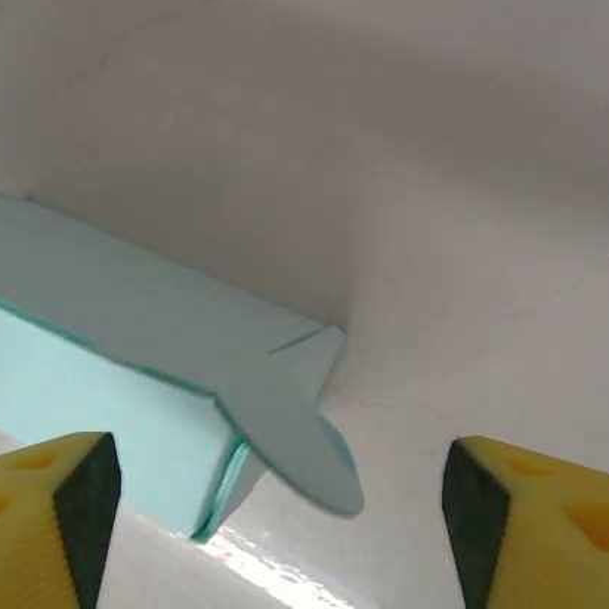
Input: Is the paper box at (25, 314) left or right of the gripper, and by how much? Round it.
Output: From here, 6 centimeters to the left.
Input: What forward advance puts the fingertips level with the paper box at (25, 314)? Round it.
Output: The paper box at (25, 314): 4 centimeters.
